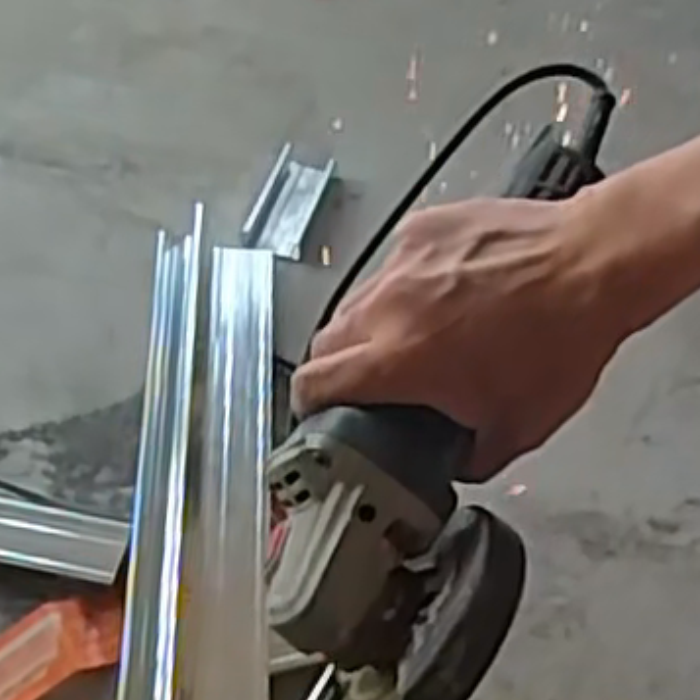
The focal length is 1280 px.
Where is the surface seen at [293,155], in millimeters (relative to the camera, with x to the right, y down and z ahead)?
(-50, -169, 1115)

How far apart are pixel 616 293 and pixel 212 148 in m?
0.685

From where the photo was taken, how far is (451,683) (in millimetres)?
448

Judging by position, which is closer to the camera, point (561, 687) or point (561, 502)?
point (561, 687)

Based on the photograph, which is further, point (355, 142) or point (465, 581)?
point (355, 142)

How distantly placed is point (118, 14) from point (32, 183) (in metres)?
0.257

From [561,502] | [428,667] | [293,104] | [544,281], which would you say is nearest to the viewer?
[428,667]

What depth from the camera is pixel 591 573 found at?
876 mm

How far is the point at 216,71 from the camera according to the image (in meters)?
1.195

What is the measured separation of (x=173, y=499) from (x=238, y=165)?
348 mm

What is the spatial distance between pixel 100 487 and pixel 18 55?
0.482 m

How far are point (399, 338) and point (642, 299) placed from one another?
0.312 ft

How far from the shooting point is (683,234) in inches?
19.11

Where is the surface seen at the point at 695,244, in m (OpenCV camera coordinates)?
(0.130, -0.040, 0.487)

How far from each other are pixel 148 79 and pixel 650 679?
2.285ft

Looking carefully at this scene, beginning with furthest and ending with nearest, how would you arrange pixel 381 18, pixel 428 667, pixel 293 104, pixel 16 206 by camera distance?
pixel 381 18
pixel 293 104
pixel 16 206
pixel 428 667

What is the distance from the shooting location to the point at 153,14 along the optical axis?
1.241m

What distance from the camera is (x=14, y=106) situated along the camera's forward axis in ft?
3.704

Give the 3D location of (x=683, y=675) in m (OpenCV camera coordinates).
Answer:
(0.214, 0.209, 0.826)

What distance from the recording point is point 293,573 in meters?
0.488

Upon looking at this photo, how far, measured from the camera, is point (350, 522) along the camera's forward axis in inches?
19.02

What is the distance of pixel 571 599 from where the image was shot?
862mm
